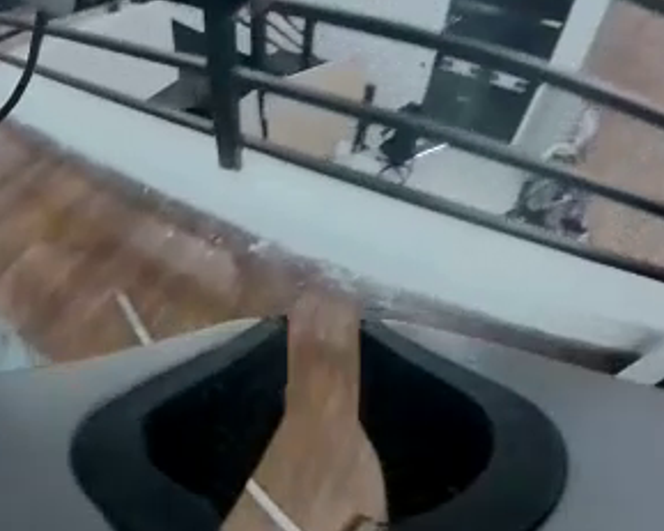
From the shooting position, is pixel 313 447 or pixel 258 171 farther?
pixel 258 171

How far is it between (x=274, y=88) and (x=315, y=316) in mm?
484

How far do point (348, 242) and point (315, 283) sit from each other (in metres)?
0.117

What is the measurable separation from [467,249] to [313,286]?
355 mm

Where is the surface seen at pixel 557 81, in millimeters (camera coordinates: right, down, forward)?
(382, -280, 460)

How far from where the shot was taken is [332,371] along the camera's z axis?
27.13 inches

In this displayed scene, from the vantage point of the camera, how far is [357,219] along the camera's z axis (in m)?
0.791

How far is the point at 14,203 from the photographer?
75.7 centimetres

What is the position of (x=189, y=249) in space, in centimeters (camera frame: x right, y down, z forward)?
(-32.9, -2.7, 78.3)

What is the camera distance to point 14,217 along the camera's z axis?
2.417 feet

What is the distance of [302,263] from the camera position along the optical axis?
31.86 inches

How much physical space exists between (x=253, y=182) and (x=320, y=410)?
1.694ft

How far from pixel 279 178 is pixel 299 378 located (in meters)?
0.445

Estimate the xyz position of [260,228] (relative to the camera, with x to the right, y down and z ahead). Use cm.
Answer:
(-17.0, -8.3, 82.0)

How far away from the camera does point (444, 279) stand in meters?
0.771

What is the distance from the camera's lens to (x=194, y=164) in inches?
32.57

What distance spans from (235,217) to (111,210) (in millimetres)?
332

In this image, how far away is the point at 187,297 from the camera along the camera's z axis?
2.371ft

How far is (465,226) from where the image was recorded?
0.774 m
